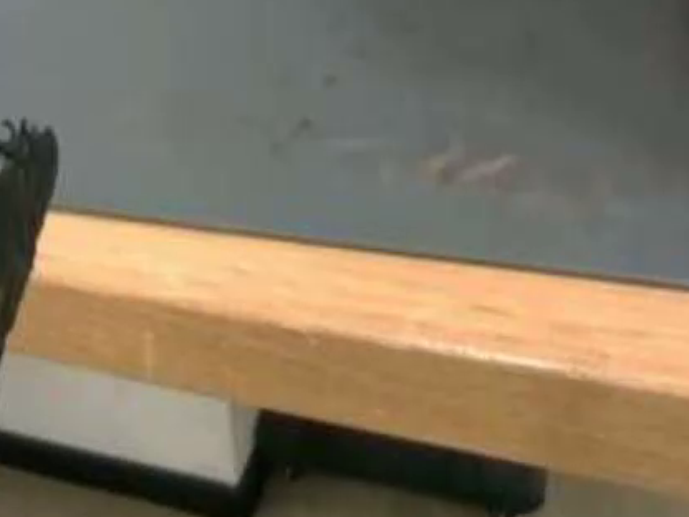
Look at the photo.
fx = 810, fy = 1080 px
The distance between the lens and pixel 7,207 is 10.9cm.
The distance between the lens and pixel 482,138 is 28.6cm.
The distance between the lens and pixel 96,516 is 129.1cm.
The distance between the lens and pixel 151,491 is 129.6cm.
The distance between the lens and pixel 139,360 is 24.4cm.
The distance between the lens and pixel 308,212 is 25.6cm.
